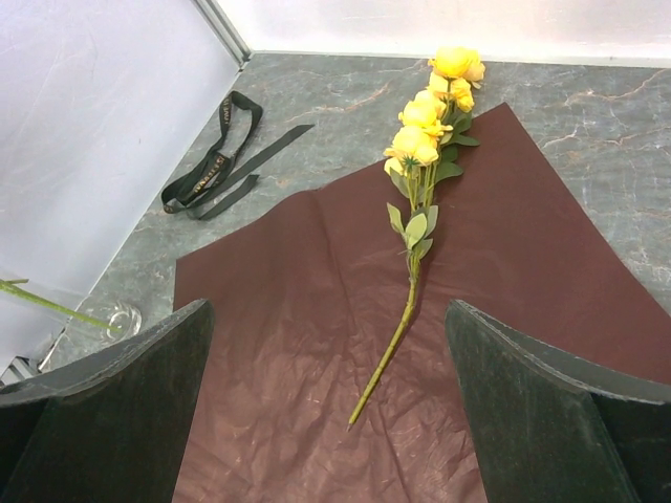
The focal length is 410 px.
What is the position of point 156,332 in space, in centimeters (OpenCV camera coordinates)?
(-4.7, 2.2, 11.0)

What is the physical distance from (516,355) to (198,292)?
55.6 cm

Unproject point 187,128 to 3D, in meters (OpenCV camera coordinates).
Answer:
(-0.300, -0.255, 0.835)

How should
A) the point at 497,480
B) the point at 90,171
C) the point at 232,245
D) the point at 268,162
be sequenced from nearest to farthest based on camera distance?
1. the point at 497,480
2. the point at 232,245
3. the point at 268,162
4. the point at 90,171

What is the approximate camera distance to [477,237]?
0.46m

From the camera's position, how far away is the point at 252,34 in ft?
2.69

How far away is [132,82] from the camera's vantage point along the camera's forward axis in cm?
72.8

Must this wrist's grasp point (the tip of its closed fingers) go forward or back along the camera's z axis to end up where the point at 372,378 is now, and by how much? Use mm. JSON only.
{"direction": "forward", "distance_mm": 285}

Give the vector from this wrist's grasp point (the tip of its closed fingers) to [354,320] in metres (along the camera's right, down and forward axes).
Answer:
(0.027, 0.058, 0.327)

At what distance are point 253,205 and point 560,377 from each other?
0.59 metres

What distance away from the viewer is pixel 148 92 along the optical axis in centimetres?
75.5

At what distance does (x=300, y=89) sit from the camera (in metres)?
0.72

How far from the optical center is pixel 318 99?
0.68m

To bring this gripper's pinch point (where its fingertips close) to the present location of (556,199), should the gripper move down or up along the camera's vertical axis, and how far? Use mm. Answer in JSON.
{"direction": "up", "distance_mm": 79}

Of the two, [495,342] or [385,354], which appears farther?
[385,354]

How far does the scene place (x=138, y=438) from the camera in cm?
9.3

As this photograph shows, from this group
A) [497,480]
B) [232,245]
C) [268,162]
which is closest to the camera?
[497,480]

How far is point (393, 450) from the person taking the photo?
399 mm

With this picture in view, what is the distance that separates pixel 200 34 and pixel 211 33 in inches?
0.98

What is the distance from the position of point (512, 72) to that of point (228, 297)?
1.614 feet

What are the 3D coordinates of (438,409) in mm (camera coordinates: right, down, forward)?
(103, 153, 398)

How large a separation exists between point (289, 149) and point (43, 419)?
2.045 feet

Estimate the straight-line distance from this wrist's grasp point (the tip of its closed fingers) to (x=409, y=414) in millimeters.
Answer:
305

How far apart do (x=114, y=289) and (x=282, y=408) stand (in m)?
0.39

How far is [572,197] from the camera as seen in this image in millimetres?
438

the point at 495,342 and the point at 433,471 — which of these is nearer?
the point at 495,342
